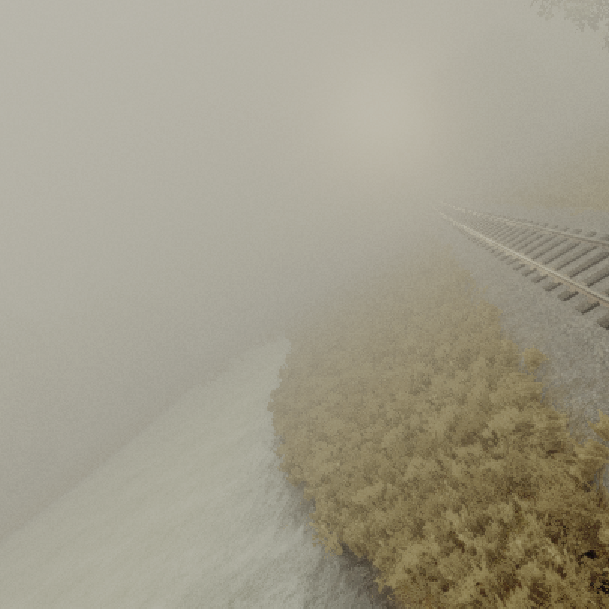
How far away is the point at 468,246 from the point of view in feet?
83.6

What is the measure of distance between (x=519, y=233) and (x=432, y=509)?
15492 mm

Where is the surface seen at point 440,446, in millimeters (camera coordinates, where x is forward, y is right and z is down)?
(9755, 2740, 2752)

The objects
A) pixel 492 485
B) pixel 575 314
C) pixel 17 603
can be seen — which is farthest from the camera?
pixel 17 603

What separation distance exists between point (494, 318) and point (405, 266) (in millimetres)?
21897

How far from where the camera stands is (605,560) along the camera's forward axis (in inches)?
225

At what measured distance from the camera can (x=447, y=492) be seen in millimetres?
8745

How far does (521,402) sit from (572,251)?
759 cm

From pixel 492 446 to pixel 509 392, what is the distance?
105 cm

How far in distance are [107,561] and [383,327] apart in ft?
46.0

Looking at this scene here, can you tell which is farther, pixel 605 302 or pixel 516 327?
pixel 516 327

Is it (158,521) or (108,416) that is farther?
(108,416)

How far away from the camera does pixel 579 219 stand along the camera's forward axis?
17.0 m

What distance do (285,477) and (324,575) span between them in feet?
14.0

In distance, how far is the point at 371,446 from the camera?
1195cm

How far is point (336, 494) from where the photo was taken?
36.6 ft

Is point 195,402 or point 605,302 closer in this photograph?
point 605,302

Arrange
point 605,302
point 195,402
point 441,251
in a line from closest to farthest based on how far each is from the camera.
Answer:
point 605,302
point 441,251
point 195,402

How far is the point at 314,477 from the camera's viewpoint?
12.4m
